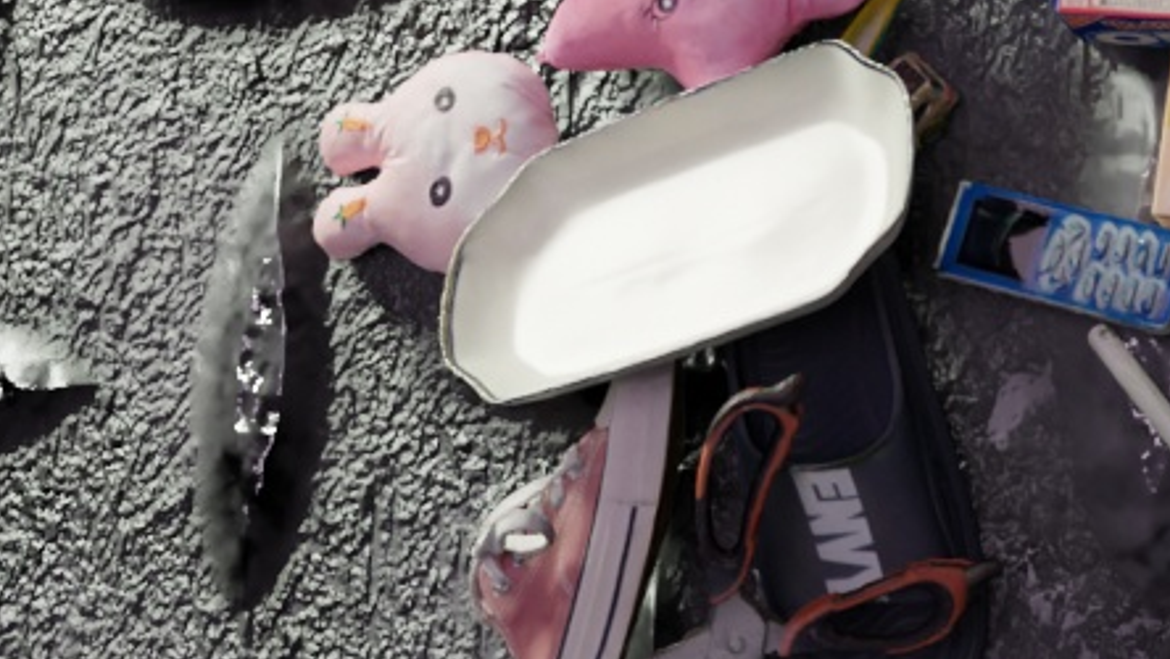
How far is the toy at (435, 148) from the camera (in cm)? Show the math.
Opposite edges: (317, 139), (558, 139)
Actual size ≈ 12.9 cm
Size in pixels = 558 − 317 = 241 px
Focal length ≈ 2420 px
Depth = focal length × actual size ÷ size in pixels = 2420 × 12.9 ÷ 241 = 129.5 cm
